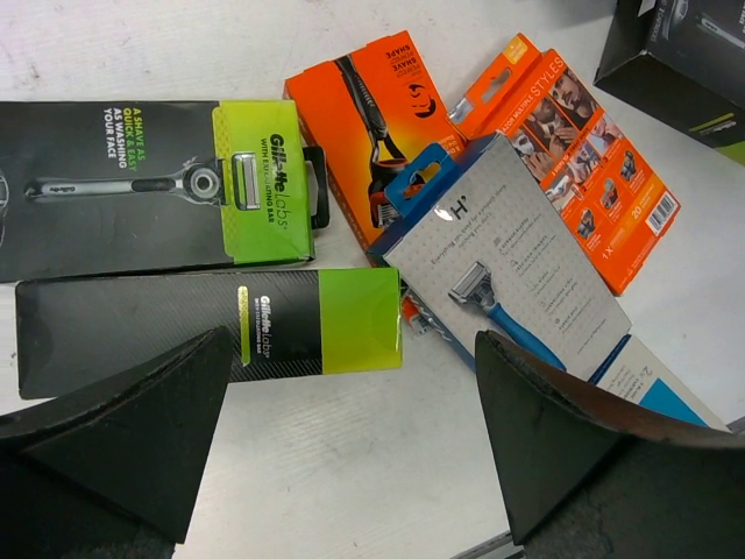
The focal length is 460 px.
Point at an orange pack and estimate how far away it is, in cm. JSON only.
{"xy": [617, 206], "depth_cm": 35.8}
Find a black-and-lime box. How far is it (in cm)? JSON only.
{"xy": [154, 185], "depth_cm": 25.7}
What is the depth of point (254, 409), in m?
0.320
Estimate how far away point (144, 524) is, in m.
0.092
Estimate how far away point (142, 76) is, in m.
0.305
